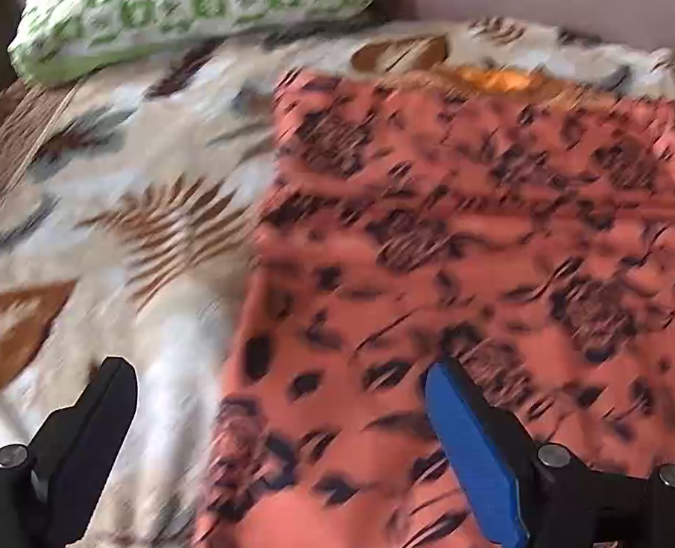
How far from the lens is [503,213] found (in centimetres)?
34.2

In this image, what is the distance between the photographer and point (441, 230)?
331mm

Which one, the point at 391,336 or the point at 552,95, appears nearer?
the point at 391,336

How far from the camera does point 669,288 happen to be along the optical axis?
0.964 ft

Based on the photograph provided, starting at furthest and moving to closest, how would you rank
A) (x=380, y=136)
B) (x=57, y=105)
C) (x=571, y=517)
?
(x=57, y=105) > (x=380, y=136) > (x=571, y=517)

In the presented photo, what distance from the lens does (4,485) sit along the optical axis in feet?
0.186

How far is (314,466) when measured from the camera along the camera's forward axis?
0.229 meters

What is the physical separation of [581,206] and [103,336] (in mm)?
389

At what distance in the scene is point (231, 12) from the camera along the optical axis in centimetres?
49.7

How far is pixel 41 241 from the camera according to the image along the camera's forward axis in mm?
354

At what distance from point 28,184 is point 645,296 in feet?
1.942

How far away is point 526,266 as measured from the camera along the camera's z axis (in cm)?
31.2

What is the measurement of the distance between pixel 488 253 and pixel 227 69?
15.20 inches

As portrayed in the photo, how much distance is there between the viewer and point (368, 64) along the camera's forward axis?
0.513m

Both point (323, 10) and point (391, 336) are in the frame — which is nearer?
point (391, 336)

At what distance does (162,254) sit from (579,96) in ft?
1.563

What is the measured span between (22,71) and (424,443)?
652 millimetres

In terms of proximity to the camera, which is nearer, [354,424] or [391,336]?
[354,424]

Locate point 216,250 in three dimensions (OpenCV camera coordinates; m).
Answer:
(-0.088, -0.017, 0.325)

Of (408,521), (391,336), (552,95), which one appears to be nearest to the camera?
(408,521)

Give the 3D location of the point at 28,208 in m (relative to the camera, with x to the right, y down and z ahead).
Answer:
(-0.311, -0.063, 0.384)

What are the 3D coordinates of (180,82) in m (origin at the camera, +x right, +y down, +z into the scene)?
(-0.191, -0.237, 0.507)

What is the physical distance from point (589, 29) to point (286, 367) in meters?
0.714
